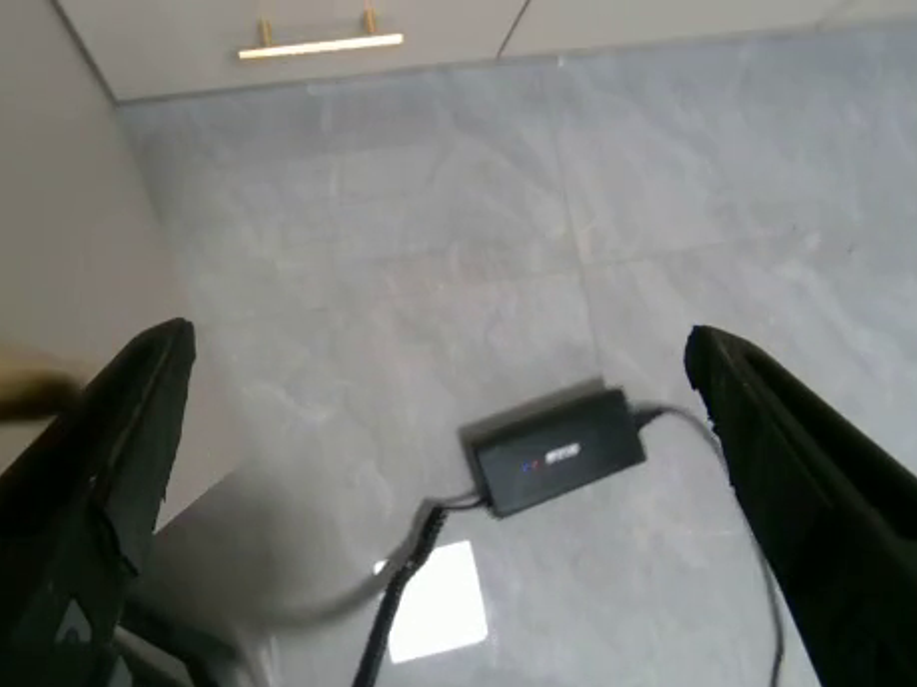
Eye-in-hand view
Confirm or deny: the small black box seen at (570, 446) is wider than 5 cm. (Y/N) Y
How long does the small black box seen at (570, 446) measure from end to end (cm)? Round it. 20 cm
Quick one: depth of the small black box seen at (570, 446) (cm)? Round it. 76 cm
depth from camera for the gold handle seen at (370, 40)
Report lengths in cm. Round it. 62 cm
